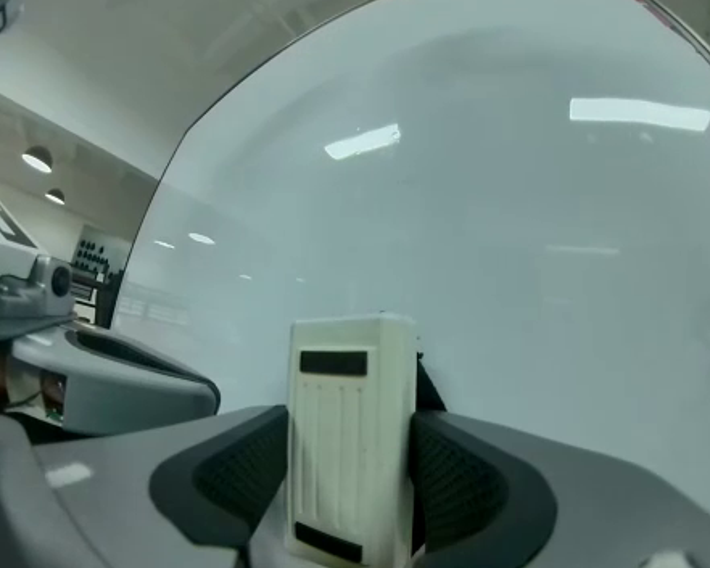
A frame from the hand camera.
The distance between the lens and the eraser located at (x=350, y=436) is 8.1 cm.
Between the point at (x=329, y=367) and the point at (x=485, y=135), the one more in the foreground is the point at (x=329, y=367).
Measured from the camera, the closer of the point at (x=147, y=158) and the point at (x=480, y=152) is the point at (x=480, y=152).
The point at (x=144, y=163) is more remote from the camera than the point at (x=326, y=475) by 186.5 cm.
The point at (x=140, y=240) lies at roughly 59.9 cm from the camera.
